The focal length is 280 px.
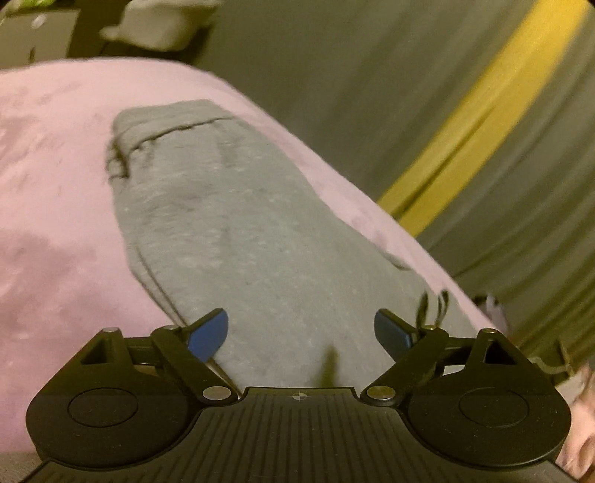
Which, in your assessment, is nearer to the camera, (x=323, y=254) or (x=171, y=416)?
(x=171, y=416)

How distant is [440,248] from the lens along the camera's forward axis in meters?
1.077

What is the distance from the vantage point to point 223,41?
1013 millimetres

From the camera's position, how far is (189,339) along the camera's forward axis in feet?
0.323

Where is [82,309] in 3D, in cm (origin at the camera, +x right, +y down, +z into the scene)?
(-12.8, 3.6, 12.1)

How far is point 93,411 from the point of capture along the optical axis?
0.043 meters

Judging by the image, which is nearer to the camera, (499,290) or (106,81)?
(106,81)

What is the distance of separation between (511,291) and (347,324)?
1235 millimetres

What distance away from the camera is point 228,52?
3.391 ft

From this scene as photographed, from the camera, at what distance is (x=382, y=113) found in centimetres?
94.0

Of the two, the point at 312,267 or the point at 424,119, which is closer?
the point at 312,267

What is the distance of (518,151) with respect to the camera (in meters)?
0.769

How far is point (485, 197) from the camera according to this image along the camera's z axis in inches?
35.97

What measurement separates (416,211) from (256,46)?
998 mm

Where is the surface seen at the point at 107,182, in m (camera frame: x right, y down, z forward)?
(-0.163, -0.054, 0.187)

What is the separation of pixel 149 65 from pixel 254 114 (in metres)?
0.226

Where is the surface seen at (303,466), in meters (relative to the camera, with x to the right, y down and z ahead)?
(0.000, 0.041, 0.040)

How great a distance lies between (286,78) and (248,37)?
297mm

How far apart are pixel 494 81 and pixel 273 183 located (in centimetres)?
102.0

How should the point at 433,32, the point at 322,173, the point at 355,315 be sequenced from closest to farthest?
the point at 355,315
the point at 322,173
the point at 433,32

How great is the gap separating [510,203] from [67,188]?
1254 mm

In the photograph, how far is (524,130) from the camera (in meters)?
0.724

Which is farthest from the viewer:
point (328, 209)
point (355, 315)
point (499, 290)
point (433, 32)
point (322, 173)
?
point (499, 290)
